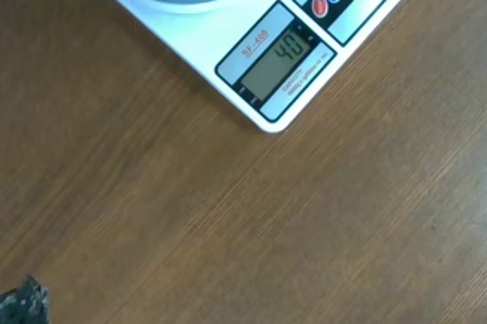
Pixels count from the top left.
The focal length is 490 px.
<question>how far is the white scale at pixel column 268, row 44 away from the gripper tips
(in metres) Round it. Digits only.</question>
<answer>0.26</answer>
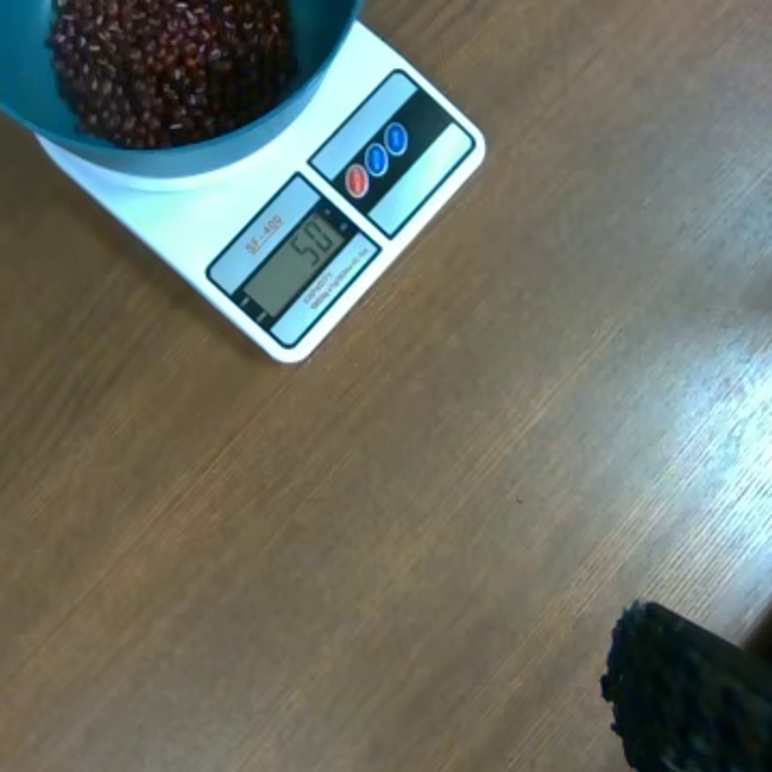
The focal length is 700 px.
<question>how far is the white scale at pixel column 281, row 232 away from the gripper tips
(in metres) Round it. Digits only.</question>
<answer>0.26</answer>
